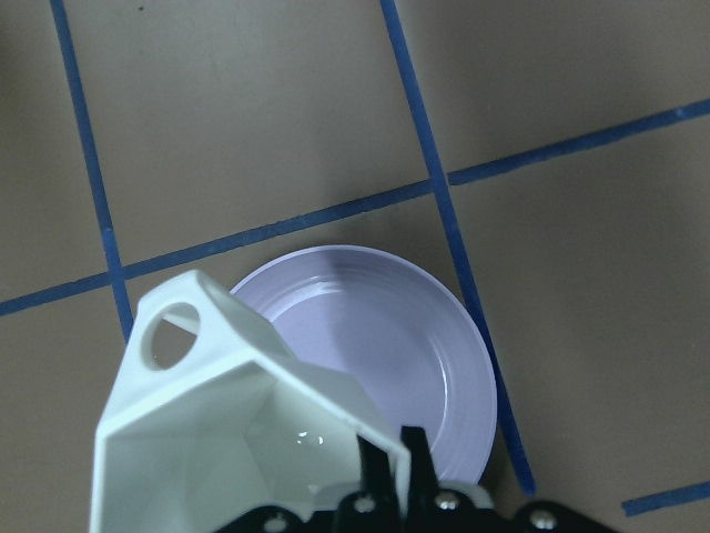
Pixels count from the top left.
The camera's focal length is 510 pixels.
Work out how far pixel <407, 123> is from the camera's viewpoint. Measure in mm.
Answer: Approximately 355 mm
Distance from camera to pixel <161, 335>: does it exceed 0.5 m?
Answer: No
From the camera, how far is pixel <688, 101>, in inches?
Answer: Approximately 13.4 in
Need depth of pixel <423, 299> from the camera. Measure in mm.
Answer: Approximately 336 mm
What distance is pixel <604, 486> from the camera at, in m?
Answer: Approximately 0.334 m
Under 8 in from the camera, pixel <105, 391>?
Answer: No
